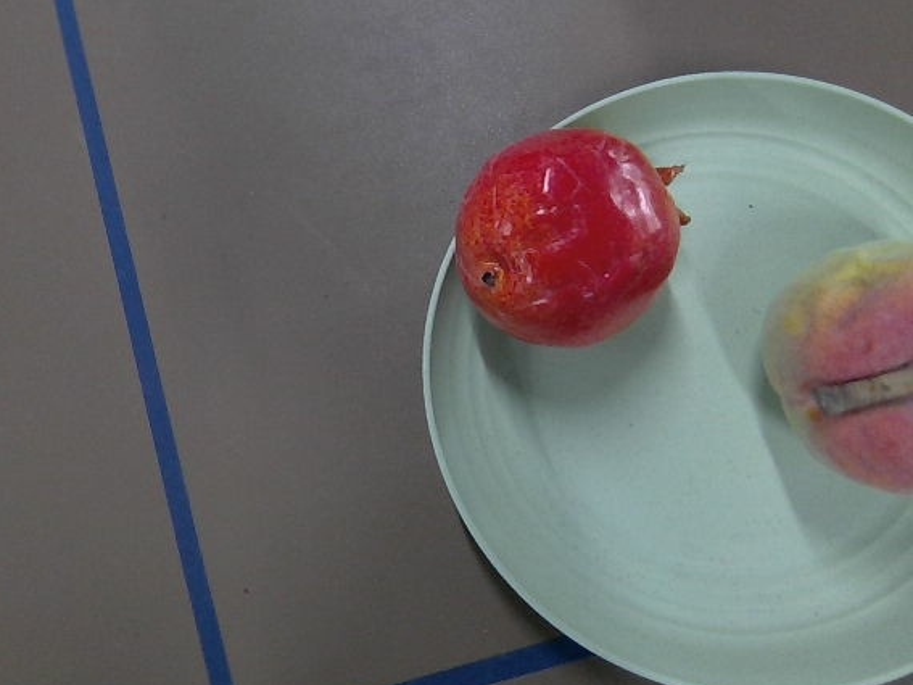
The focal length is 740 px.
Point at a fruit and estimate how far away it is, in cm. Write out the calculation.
Location: (567, 226)
Opposite edges: (517, 335), (614, 135)
Span in the image = √((614 - 517)² + (335 - 135)²) = 222 px
True span ≈ 7.6 cm
Distance from the camera = focal length × true span / span in the image = 740 × 7.6 / 222 = 25.3 cm
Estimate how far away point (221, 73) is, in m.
0.360
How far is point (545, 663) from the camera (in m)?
0.294
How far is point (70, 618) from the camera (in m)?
0.333
